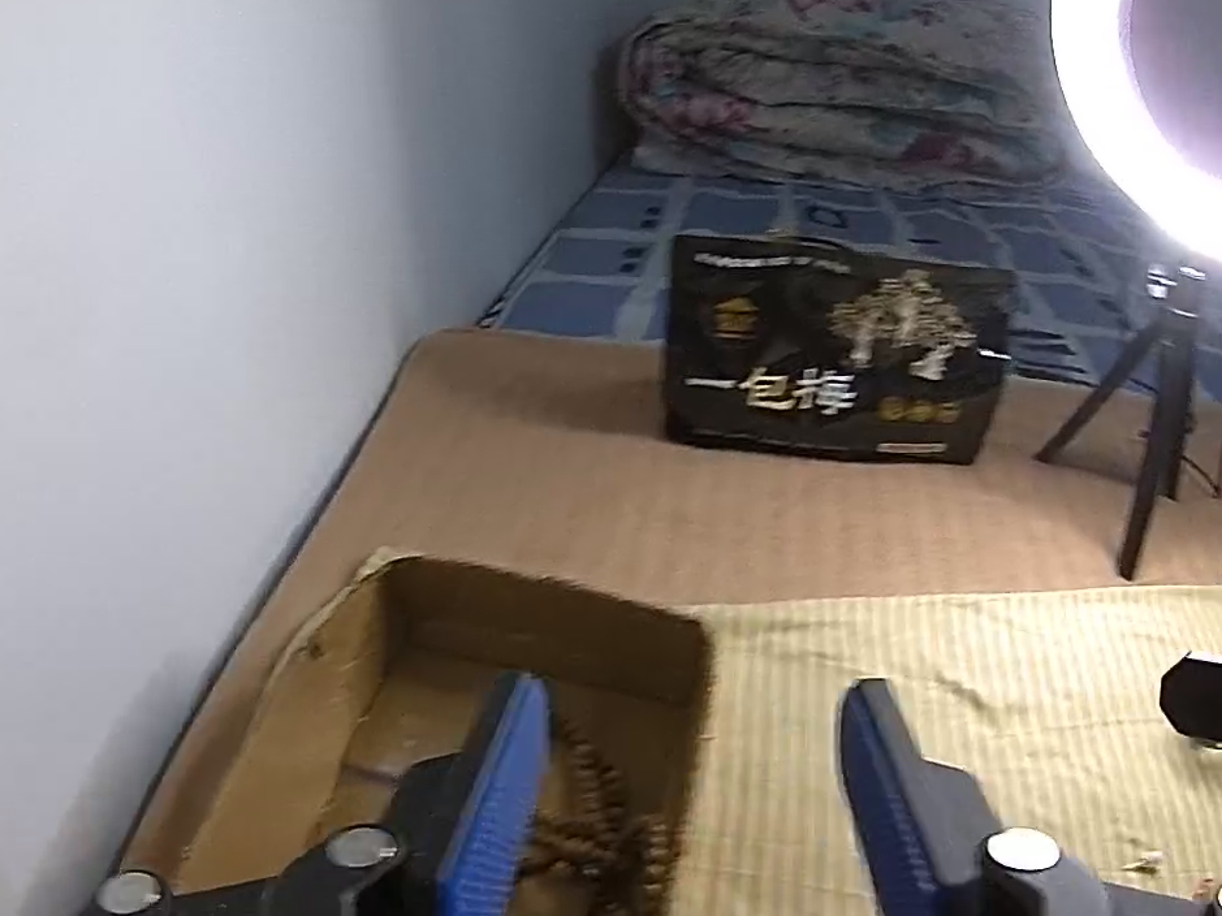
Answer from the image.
The direction the black printed bag seen at (x=840, y=362) must move sideways to be horizontally centred in the image is left.
For the open cardboard box seen at (x=540, y=622) to get to the black printed bag seen at (x=840, y=362), it must be dragged across the image to the right.
The black printed bag seen at (x=840, y=362) is the target; the vertical direction the open cardboard box seen at (x=540, y=622) needs to travel in the image is up.
